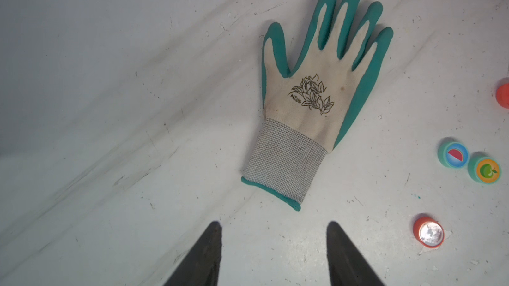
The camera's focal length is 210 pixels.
Projected onto the approach axis, the distance from the fingertips to the teal glove at <312, 84> comes to 156 millimetres.
Aiming the end effector at the teal glove at <312, 84> requires, in the camera image, a move up.
Relative to the gripper, the teal glove at <312, 84> is on the right.
